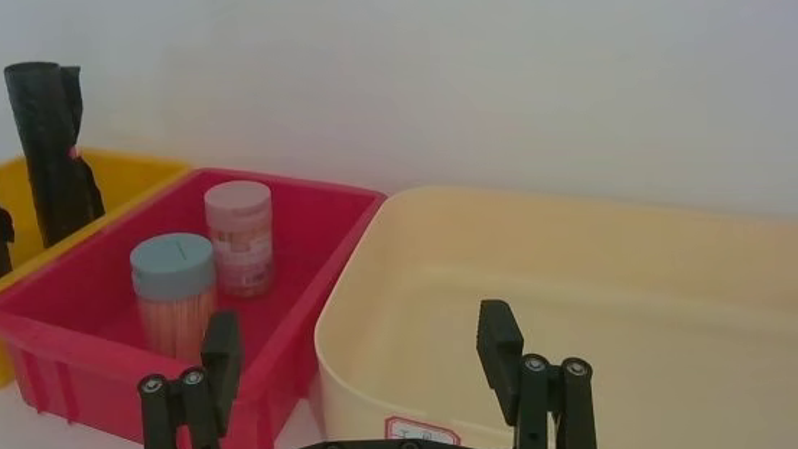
- Would a 2 cm slot accommodate the pale pink lid widthwise?
- no
- At what distance from the camera does the pale pink lid appear, in centimetres?
- 40.7 cm
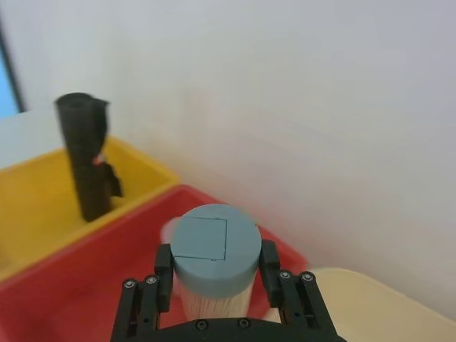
- Would a 2 cm slot accommodate the grey-blue lid widthwise?
- no
- At what distance from the camera does the grey-blue lid appear, in centimetres?
- 16.5 cm
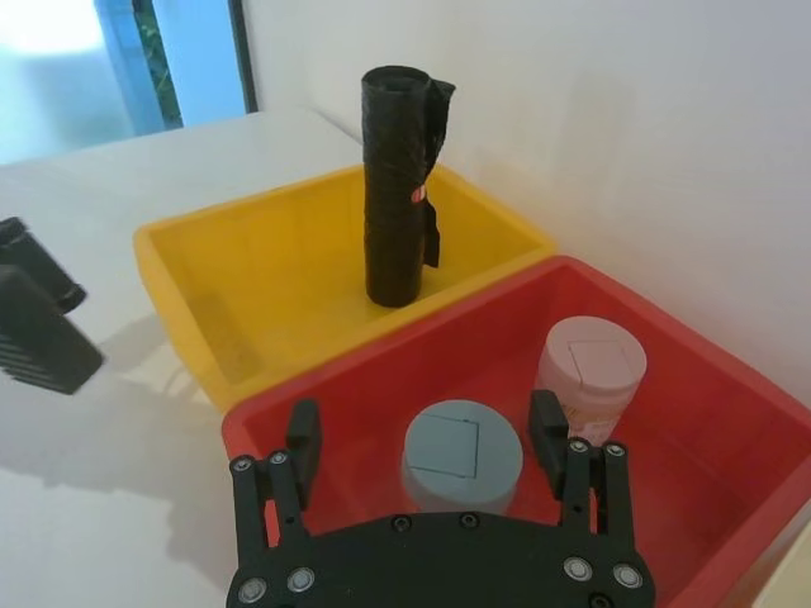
- At what distance from the camera does the garbage bag appear, in centimetres?
- 27.4 cm
